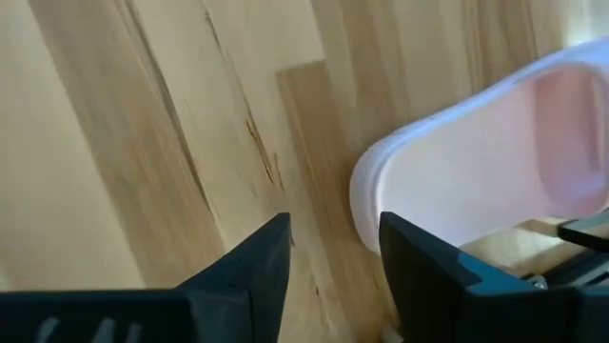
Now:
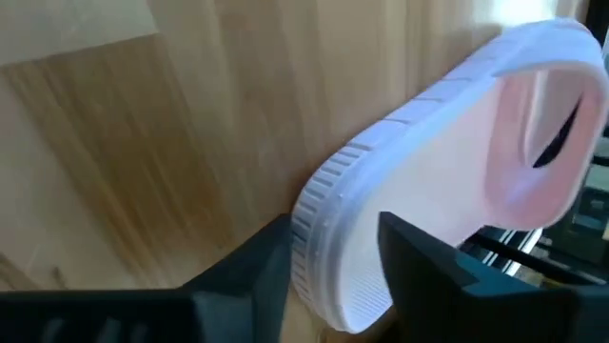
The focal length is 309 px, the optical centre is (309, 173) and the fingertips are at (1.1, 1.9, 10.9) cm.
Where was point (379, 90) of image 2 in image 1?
[448, 90]
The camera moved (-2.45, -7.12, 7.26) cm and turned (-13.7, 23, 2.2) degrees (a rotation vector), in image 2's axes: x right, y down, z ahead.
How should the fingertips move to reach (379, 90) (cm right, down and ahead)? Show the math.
Match in image 1: (448, 90)
Lens distortion: small
Corrected for the turn = (448, 90) rotated by (13.7, -23, -2.2) degrees = (317, 12)
Shift in y = 12 - 90 = -78 px
Pixels from centre = 12 - 173 = -161 px
Depth = (focal length * move down - pixels from centre * move ahead) / shift = (309 * (-7.12) - (-161) * 7.26) / (-78) = (-2200.08 - (-1168.86)) / (-78) = -1031.22 / (-78) = 13.2 cm
Right of the camera = (x - centre x) * depth / focal length = (379 - 309) * 13.2 / 309 = 3.0 cm
Down from the camera = (y - centre y) * depth / focal length = (90 - 173) * 13.2 / 309 = -3.5 cm
Offset = (right, down, depth) - fingertips = (3.0, -3.5, 13.2) - (1.1, 1.9, 10.9) = (1.9, -5.4, 2.3) cm
Between the fingers? no
